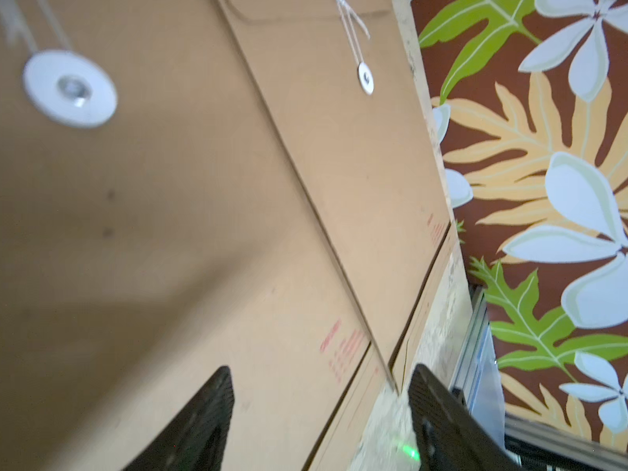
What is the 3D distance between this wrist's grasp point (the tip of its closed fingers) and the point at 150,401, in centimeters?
7.5

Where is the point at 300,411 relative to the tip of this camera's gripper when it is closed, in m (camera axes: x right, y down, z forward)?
(-0.013, 0.054, 0.072)

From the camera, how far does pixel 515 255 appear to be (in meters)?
0.43

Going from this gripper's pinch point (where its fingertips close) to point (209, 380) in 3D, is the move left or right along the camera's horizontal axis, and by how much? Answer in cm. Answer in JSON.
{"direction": "left", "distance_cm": 3.8}

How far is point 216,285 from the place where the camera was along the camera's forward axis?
13.3 centimetres

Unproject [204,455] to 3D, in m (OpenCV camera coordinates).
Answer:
(-0.031, 0.059, 0.078)

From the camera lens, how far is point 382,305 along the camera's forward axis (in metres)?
0.24

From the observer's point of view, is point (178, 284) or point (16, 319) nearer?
point (16, 319)

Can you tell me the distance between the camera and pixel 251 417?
144mm

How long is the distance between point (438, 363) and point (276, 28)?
0.36 meters

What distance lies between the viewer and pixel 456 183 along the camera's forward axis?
45.2 cm

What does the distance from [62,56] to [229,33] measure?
78mm

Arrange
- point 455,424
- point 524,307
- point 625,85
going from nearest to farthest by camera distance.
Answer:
point 455,424 → point 625,85 → point 524,307

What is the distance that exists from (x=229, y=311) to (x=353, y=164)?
0.14m

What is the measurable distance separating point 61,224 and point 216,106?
0.08 metres

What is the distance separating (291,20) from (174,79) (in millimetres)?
99

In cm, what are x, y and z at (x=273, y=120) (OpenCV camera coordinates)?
(-2.5, -6.6, 16.3)

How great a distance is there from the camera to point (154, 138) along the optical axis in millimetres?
118

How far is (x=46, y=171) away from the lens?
0.10 meters

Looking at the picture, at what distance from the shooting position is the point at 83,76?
10.3 centimetres

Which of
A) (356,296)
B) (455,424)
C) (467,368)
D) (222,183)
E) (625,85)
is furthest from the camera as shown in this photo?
(467,368)

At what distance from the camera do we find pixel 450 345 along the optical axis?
0.36 meters

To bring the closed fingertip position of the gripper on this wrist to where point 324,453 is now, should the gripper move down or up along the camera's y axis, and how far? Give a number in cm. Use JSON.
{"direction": "down", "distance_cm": 8.8}

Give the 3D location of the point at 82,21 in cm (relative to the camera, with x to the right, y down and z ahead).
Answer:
(-8.7, -7.6, 10.3)

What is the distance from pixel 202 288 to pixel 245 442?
0.262 feet

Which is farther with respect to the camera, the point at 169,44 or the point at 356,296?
the point at 356,296
